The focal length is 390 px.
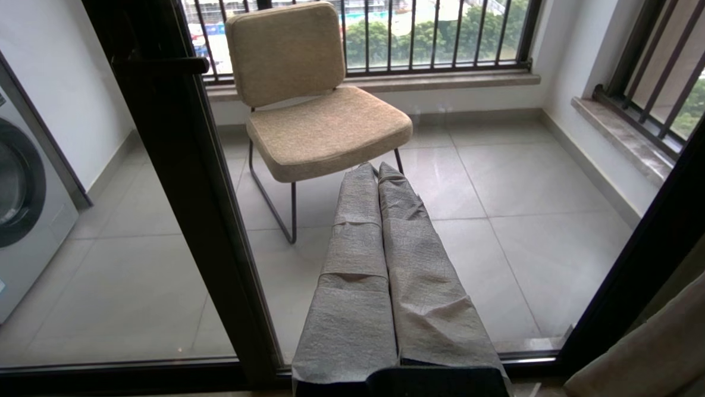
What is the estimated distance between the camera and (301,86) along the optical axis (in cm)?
189.2

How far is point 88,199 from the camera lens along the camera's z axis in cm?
191.9

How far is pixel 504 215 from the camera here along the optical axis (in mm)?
1808

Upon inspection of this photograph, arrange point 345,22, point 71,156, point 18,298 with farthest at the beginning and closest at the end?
point 345,22, point 71,156, point 18,298

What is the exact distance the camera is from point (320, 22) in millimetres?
1803

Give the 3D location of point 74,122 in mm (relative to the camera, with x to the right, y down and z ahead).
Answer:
(-1379, -377, 1861)

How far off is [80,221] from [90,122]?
0.546 metres

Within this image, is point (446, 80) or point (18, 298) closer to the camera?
point (18, 298)

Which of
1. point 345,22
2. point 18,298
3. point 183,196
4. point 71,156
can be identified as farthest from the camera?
point 345,22

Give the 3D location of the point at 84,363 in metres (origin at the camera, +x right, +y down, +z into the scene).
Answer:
(-0.862, 0.532, 1.202)

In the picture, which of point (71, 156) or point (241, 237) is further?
point (71, 156)

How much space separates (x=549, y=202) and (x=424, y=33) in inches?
46.58

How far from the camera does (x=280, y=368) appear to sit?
115.2 cm

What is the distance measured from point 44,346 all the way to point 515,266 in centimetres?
180.0

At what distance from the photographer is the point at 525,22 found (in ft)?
7.474

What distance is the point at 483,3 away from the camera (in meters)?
2.165

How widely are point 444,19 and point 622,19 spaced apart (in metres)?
0.860

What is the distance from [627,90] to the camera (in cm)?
191.1

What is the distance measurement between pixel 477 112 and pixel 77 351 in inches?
93.60

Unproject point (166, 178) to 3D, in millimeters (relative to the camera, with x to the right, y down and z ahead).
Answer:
(-289, -31, 593)

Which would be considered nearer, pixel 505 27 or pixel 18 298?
pixel 18 298

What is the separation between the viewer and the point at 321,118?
1.759 m

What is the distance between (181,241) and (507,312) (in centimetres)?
138.8
